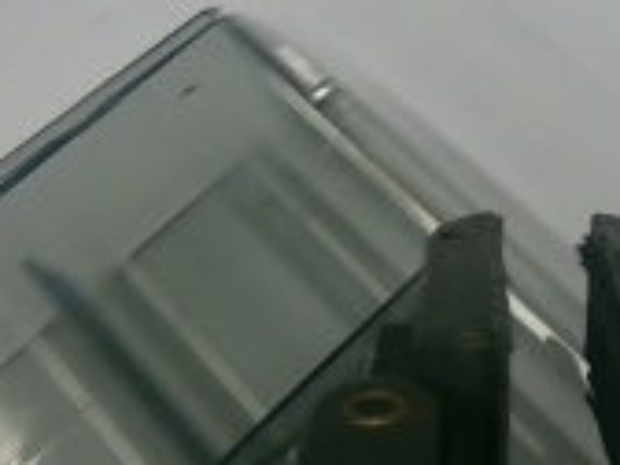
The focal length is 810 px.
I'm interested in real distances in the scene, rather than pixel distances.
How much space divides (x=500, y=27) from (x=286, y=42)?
0.182ft

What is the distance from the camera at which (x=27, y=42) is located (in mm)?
233

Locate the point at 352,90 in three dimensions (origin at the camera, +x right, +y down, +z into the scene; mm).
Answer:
(11, -36, 204)

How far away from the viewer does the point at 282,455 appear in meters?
0.175

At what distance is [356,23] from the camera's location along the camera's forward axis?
21.0 cm

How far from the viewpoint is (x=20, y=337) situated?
20.2 centimetres

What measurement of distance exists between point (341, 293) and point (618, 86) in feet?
0.275

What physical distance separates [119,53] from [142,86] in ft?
0.042

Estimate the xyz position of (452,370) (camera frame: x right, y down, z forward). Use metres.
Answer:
(0.014, 0.013, 0.076)

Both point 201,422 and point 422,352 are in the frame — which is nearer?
point 422,352

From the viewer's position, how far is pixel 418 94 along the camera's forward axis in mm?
199

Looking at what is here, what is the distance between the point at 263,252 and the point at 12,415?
0.215 ft

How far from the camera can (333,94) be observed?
8.05 inches

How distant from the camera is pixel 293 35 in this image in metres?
0.214

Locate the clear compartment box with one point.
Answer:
[119, 404]

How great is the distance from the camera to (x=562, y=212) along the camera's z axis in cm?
17.9

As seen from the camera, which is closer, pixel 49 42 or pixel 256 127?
pixel 256 127

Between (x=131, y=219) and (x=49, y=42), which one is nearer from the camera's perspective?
(x=131, y=219)
